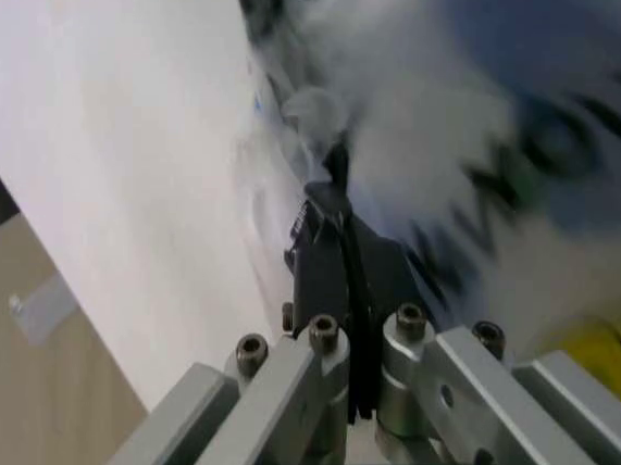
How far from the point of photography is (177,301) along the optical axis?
33.5 cm

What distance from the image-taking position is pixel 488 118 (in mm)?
130

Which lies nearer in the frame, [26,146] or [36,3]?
[36,3]

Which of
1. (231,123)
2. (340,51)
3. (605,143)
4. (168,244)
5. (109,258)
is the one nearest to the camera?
(605,143)

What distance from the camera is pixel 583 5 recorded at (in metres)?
0.105

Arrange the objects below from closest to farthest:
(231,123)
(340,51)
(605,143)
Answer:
(605,143), (340,51), (231,123)

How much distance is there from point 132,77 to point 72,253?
1.066 ft

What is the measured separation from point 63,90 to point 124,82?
0.390 feet

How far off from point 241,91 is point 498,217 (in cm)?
13.9

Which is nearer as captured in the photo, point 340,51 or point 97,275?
point 340,51

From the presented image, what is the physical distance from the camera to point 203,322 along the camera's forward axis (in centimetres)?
31.8

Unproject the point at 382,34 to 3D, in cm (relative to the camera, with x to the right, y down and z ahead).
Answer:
(2.9, -6.1, 14.4)

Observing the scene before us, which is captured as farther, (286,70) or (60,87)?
(60,87)

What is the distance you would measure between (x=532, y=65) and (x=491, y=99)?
14 millimetres

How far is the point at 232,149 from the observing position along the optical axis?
0.717 feet

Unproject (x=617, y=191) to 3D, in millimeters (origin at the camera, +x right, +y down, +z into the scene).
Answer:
(98, -10, 113)

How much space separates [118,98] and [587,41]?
0.298 meters

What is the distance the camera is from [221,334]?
12.04 inches

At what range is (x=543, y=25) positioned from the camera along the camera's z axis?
11.2cm

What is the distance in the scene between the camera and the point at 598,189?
116 millimetres

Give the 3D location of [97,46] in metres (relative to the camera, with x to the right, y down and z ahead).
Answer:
(-0.169, -0.111, 0.274)

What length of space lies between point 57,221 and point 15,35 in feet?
0.627

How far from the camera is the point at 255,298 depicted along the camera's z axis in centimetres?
25.6
